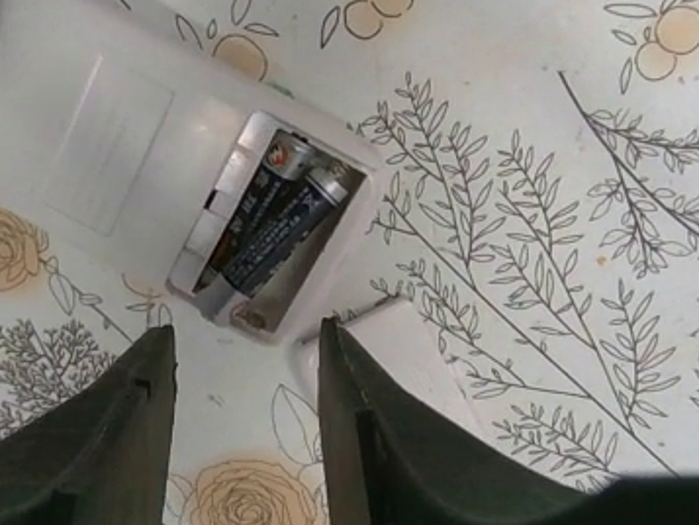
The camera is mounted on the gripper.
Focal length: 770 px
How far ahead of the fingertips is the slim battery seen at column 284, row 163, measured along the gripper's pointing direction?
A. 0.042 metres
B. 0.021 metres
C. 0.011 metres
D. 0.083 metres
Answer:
A.
